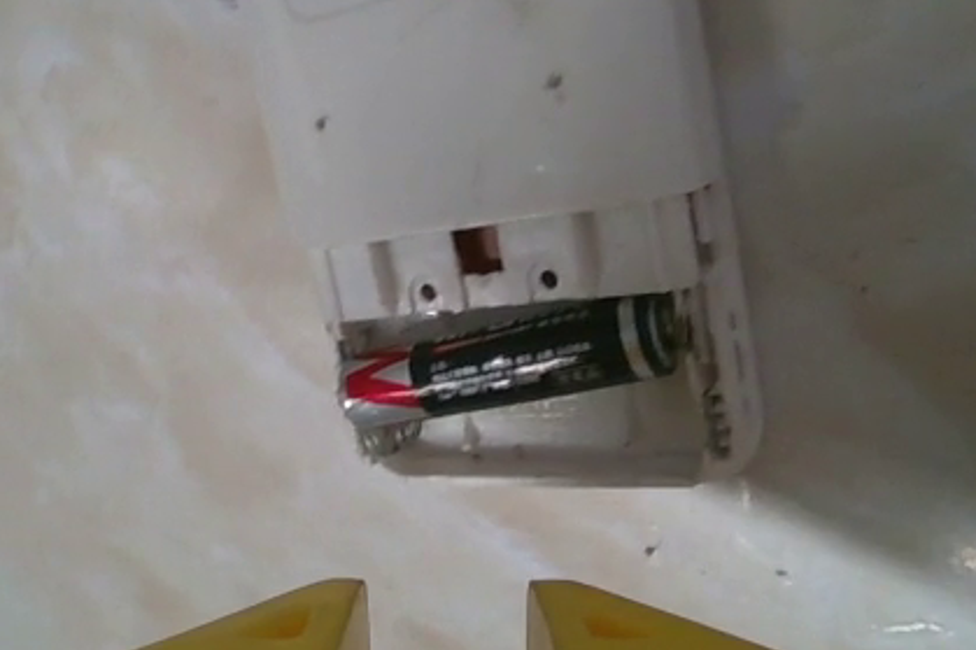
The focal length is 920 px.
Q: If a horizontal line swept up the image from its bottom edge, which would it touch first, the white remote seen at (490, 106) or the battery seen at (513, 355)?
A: The battery.
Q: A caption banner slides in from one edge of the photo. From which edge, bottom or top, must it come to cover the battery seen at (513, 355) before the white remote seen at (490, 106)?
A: Bottom.
